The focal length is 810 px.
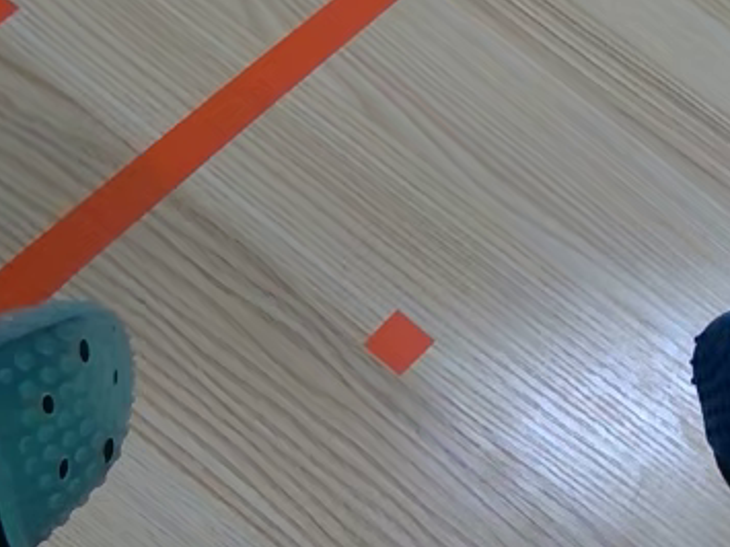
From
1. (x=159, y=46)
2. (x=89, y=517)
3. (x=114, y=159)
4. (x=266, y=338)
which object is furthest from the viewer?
(x=159, y=46)

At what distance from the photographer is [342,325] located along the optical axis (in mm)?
309

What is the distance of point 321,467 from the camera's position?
286 millimetres

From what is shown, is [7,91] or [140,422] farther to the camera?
[7,91]

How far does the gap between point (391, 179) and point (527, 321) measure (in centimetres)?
8.1

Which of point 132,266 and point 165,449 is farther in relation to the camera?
point 132,266

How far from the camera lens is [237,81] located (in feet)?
1.152

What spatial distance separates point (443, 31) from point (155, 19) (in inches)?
4.88

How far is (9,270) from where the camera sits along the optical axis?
0.308 metres

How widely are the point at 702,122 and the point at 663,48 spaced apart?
4.4 centimetres

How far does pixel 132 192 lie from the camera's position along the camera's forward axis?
325 millimetres

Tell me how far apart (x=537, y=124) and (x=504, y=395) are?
0.128 m

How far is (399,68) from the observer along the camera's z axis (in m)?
0.362

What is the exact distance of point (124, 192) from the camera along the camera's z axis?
1.066ft

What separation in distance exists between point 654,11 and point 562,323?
0.182 meters

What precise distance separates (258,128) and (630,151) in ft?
0.536

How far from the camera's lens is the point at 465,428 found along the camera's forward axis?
0.297m

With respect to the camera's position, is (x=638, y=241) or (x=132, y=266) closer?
(x=132, y=266)

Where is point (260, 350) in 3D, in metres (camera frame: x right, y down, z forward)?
(-0.038, 0.029, 0.303)

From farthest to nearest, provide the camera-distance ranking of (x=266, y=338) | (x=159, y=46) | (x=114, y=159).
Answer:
(x=159, y=46) > (x=114, y=159) > (x=266, y=338)

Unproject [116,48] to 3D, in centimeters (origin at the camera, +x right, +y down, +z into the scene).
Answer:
(-10.0, -9.2, 35.2)

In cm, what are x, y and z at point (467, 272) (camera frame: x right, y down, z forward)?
(4.2, 0.0, 32.4)

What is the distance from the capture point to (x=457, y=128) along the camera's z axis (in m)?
0.352
